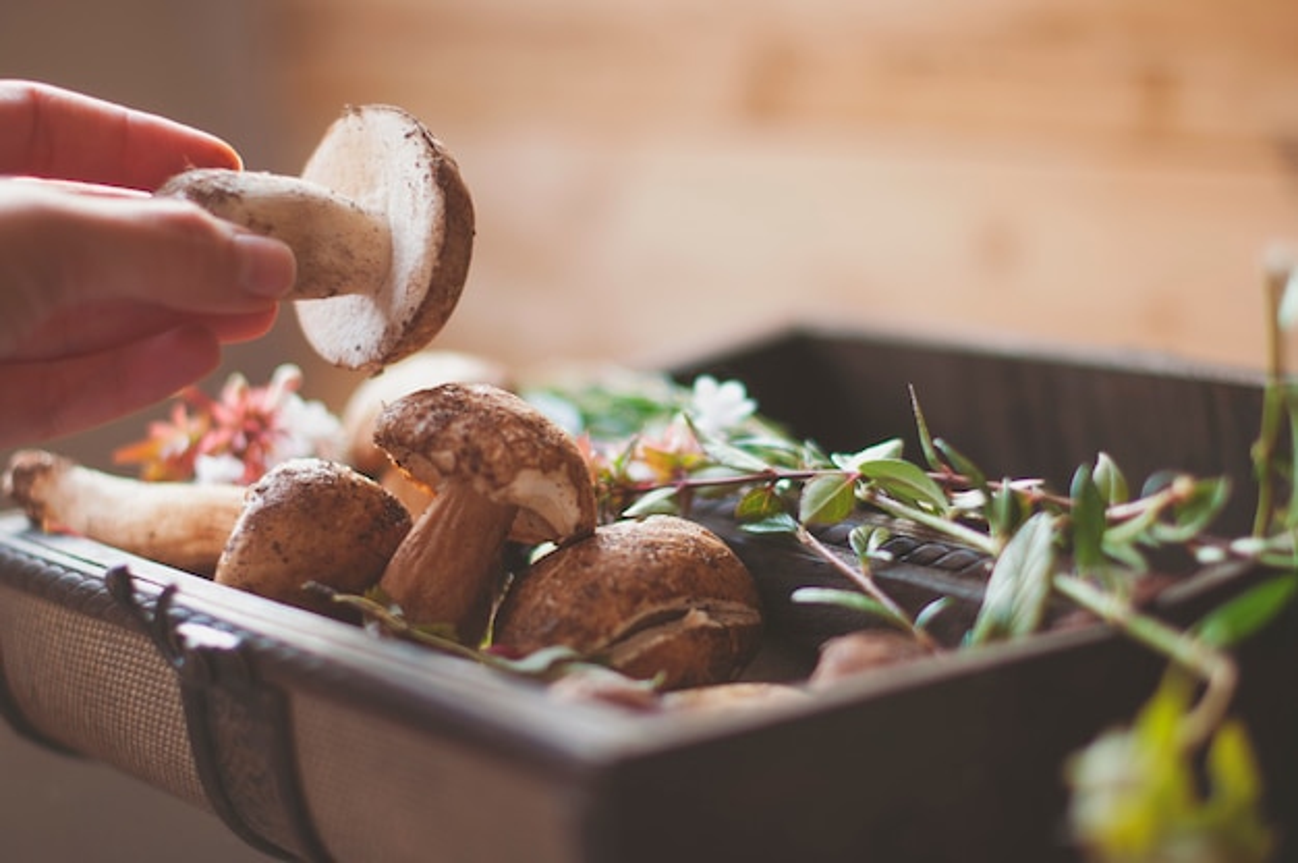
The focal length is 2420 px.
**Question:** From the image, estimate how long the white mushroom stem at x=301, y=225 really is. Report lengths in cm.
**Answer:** 5.2 cm

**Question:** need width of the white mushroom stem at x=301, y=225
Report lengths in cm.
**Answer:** 2.6 cm

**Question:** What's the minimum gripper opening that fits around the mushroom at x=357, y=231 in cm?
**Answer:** 6.5 cm

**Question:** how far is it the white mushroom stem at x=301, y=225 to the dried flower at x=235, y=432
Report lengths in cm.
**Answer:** 13.5 cm

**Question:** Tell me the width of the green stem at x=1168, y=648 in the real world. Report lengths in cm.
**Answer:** 0.6 cm

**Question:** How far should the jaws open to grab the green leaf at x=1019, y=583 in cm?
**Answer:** 1.3 cm

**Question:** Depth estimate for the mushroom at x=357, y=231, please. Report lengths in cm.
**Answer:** 54.8 cm

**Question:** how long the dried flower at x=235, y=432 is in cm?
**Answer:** 6.1 cm

